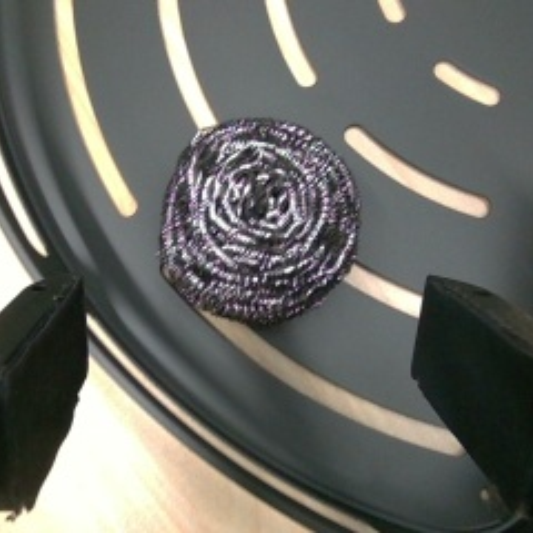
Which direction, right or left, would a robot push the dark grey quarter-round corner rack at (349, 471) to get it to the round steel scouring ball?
left
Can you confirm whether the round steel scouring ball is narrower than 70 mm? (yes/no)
yes
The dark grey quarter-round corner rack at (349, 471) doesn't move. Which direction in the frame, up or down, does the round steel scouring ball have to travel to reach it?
down
